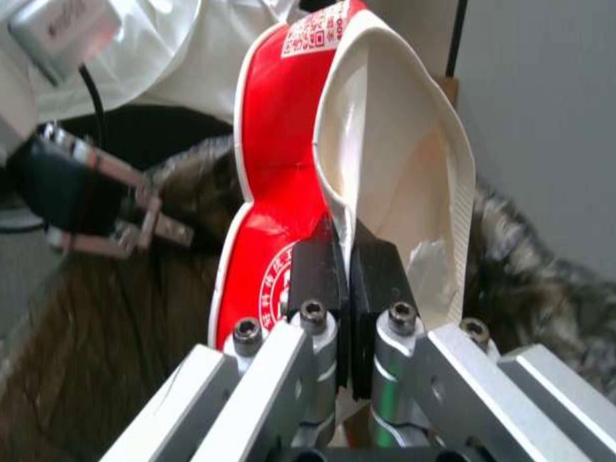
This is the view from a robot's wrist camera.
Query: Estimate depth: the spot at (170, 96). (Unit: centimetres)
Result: Approximately 73.3 centimeters.
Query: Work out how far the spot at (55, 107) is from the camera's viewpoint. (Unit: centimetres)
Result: Approximately 58.2 centimeters.
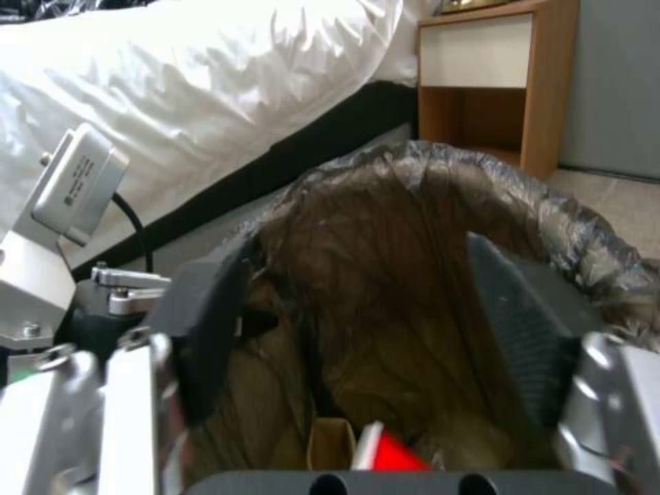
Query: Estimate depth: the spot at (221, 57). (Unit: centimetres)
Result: Approximately 74.4 centimeters.
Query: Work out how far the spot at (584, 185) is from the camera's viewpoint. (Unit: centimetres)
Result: Approximately 114.5 centimeters.
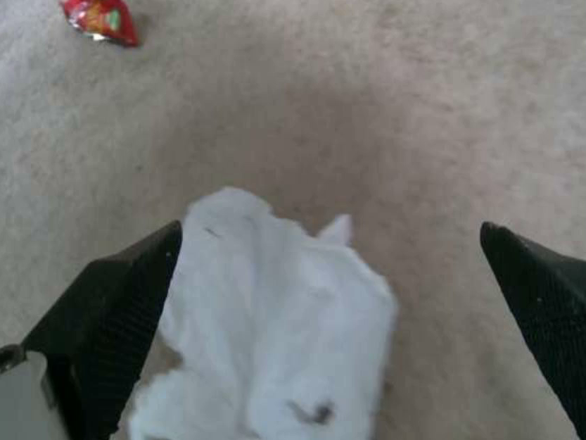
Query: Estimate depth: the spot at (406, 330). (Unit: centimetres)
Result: Approximately 18.0 centimeters.
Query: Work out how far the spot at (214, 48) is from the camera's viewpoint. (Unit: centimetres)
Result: Approximately 29.0 centimeters.
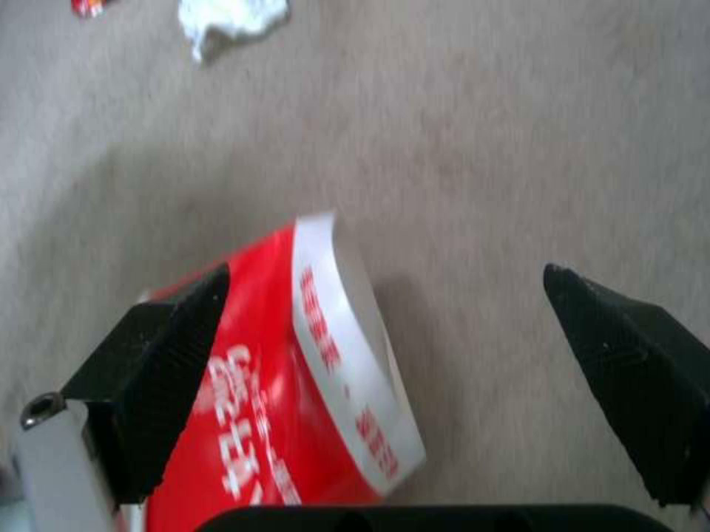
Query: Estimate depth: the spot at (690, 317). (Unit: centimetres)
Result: Approximately 19.2 centimeters.
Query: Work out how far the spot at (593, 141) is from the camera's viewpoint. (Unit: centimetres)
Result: Approximately 24.3 centimeters.
